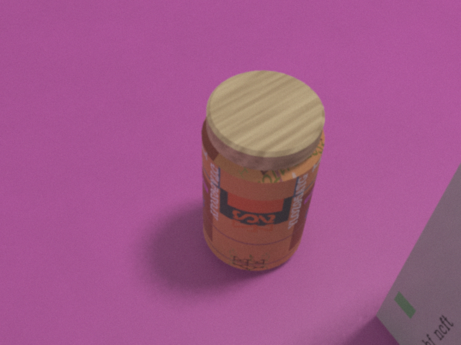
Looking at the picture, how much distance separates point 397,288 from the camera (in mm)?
327

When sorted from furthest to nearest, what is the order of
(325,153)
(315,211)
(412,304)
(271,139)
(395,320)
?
(325,153) > (315,211) > (395,320) > (412,304) > (271,139)

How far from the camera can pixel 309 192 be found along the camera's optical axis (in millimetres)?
331

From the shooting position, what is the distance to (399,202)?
0.42 metres

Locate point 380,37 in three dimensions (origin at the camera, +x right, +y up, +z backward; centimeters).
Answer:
(14.0, 12.6, -53.4)

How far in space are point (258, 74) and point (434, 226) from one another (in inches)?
4.87

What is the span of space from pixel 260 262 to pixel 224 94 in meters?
0.12

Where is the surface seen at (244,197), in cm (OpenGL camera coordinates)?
(0.8, -1.4, -31.1)

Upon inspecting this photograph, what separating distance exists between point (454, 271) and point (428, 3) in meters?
0.38

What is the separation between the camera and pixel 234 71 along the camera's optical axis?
0.50m

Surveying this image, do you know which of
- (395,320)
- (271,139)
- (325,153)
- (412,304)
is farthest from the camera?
(325,153)

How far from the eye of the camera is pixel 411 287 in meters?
0.31

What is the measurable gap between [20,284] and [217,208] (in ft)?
0.47

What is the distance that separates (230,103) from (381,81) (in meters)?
0.24

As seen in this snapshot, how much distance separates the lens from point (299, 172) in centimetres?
30.2

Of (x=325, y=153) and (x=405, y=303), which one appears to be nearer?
(x=405, y=303)

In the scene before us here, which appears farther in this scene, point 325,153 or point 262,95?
point 325,153

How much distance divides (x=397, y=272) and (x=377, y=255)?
0.66 inches

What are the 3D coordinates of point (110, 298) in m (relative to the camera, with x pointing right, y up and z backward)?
(-0.077, -0.081, -0.366)

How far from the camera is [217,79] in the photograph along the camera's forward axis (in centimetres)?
49.3

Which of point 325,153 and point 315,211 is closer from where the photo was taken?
point 315,211

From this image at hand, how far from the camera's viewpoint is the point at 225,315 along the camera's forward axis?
1.186 ft

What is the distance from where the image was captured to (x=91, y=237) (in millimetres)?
393
